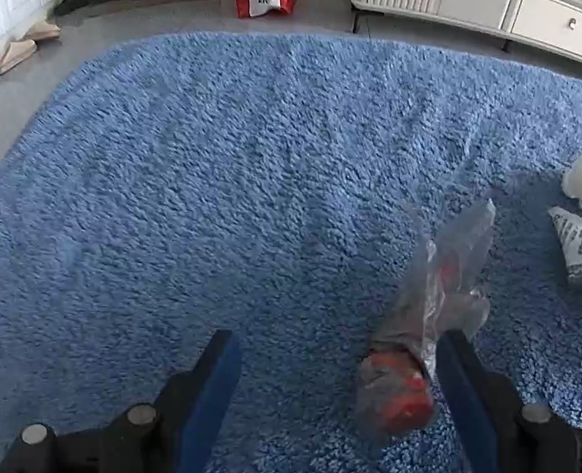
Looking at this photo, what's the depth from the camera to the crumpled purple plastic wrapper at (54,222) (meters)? The camera can't see the crumpled purple plastic wrapper from here.
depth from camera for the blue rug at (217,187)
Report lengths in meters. It's roughly 0.196 metres from the lens.
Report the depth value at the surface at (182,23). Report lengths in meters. Close to 1.465 metres.
